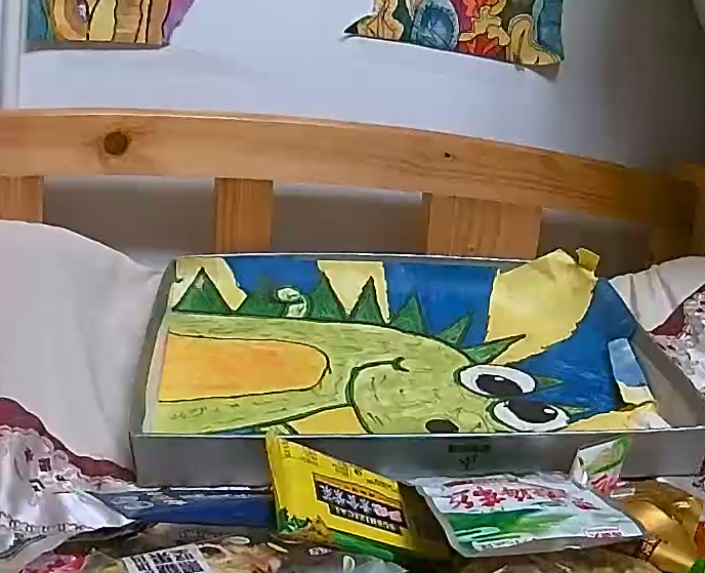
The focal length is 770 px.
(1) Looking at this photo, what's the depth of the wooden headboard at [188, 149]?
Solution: Approx. 0.595 metres
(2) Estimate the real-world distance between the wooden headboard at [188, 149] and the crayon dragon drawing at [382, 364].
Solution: Approx. 0.231 metres
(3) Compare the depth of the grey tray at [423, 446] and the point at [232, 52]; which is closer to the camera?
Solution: The grey tray at [423, 446]
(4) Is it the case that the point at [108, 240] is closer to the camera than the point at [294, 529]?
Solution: No
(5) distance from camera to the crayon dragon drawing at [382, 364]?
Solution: Approx. 0.531 metres
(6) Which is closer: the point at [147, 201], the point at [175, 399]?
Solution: The point at [175, 399]
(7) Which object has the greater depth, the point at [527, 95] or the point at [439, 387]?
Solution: The point at [527, 95]
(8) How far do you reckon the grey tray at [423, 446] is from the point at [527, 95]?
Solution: Approx. 0.480 metres
